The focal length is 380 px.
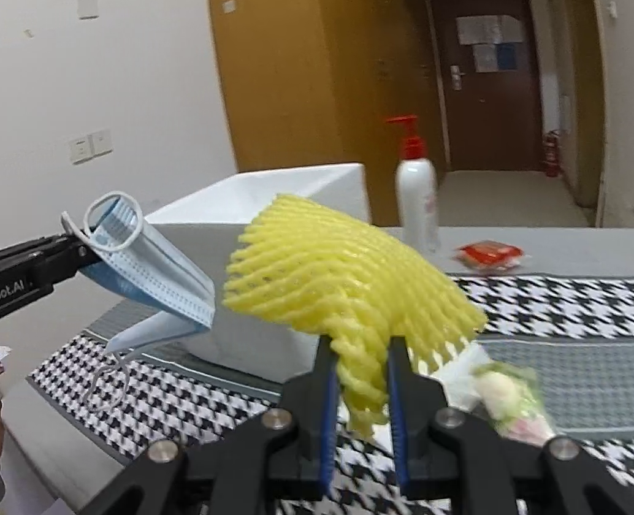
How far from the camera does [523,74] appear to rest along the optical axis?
2932 mm

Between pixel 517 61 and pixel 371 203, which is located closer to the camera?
pixel 371 203

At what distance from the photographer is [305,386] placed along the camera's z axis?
0.284 ft

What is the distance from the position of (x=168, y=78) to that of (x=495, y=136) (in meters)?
3.169

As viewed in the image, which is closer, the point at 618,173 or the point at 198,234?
the point at 198,234

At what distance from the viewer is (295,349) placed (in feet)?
0.984

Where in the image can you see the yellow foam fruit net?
(342,279)

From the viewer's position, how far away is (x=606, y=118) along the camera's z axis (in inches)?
57.23

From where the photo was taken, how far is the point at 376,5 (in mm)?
1790

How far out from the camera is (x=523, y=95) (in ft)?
9.944

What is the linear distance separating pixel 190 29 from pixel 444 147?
2877mm

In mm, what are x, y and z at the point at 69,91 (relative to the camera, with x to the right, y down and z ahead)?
(-860, -547, 980)

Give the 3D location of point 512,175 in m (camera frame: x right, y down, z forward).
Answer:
(1.893, -0.801, 3.245)

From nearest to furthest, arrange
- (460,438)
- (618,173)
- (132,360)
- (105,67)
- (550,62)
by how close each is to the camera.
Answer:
1. (460,438)
2. (132,360)
3. (105,67)
4. (618,173)
5. (550,62)

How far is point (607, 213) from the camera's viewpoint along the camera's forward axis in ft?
5.178

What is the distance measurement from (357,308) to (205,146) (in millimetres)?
1657

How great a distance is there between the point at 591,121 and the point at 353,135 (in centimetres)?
185.1

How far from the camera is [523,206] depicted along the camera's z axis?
2534 millimetres
